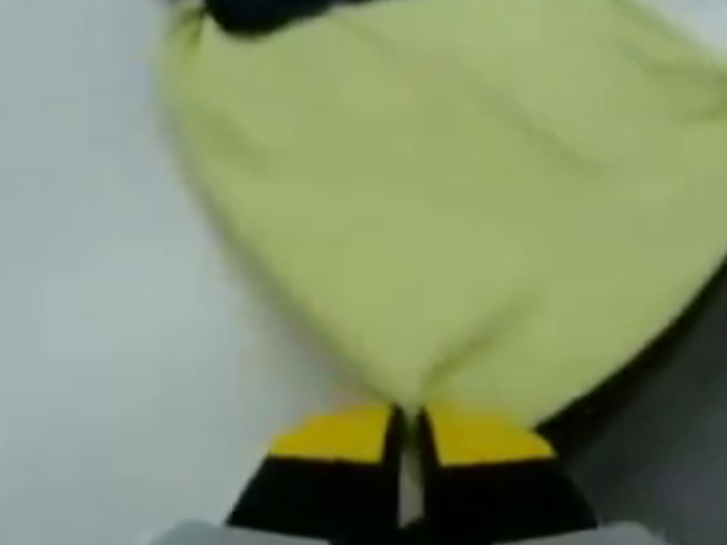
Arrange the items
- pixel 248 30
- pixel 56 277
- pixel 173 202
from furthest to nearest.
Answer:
1. pixel 248 30
2. pixel 173 202
3. pixel 56 277

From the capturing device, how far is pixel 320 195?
0.20 metres

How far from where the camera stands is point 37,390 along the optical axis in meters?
0.15

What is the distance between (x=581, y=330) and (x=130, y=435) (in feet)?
0.55

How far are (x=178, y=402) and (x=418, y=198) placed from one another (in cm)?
12.0

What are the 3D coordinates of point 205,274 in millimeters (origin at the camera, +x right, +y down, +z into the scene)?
(-59, 2, 186)

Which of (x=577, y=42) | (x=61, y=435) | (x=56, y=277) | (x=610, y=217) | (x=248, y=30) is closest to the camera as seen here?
(x=61, y=435)

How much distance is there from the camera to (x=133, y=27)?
0.766ft

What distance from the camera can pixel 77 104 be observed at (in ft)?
0.68

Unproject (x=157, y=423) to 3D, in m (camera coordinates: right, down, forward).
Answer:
(-0.070, 0.053, 0.159)

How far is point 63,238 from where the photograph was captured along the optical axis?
17.9cm

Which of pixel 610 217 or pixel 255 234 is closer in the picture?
pixel 255 234

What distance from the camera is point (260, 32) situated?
0.24m

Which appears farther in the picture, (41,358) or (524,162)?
(524,162)

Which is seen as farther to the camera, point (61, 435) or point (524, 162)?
point (524, 162)

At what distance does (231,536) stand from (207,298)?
12.2 centimetres

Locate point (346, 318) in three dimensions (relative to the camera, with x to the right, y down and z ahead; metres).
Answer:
(-0.006, 0.016, 0.179)

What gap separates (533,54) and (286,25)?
0.15 meters

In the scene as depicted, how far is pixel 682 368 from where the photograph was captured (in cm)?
21.4

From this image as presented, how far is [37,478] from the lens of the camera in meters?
0.14

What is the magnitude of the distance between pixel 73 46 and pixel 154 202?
11.6 centimetres

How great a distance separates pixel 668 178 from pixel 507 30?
0.14m

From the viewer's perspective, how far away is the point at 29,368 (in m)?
0.16
